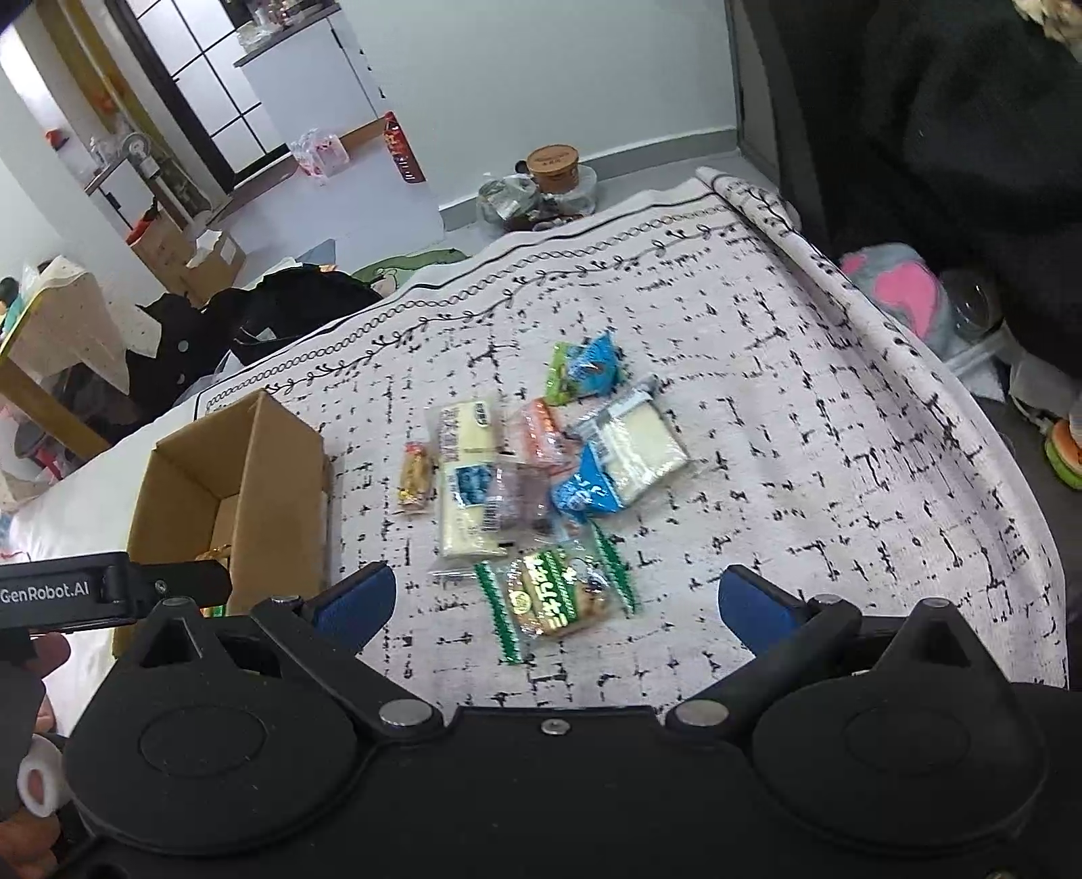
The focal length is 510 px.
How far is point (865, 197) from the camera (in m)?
0.294
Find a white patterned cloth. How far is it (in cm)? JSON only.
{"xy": [847, 468], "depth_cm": 27.4}
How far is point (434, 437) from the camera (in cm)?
38.4
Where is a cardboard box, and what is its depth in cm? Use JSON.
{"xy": [163, 248], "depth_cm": 143.4}
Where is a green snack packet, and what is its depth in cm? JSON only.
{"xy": [558, 590], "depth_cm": 27.9}
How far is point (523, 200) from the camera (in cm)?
118.6
